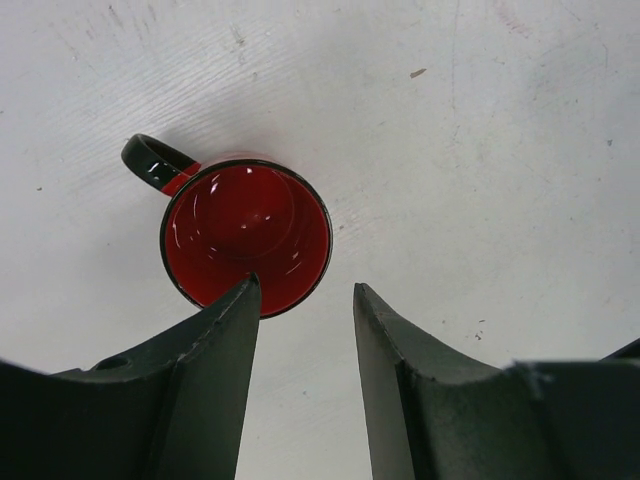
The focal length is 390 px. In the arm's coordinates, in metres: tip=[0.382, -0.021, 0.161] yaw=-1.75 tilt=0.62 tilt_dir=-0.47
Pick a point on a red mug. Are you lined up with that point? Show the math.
Red mug: pixel (243, 215)
Spot straight below the gripper: (274, 210)
Gap right in the image ≈ -0.023 m
Gap up in the image ≈ -0.003 m
Image right, in the arm's axes = (cos(yaw), sin(yaw)) = (cos(-1.75), sin(-1.75)) = (-0.178, -0.984)
Image up, in the arm's axes = (-sin(yaw), cos(yaw)) = (0.984, -0.178)
Move = gap right × image right + gap up × image up = -0.023 × (-0.178, -0.984) + (-0.003) × (0.984, -0.178) = (0.001, 0.023) m
Target = tip + move = (0.382, -0.021) + (0.001, 0.023) = (0.383, 0.002) m
Length of the move = √(0.001² + 0.023²) = 0.023 m
Lined up (within 0.02 m)? 0.023 ≥ 0.02, so no
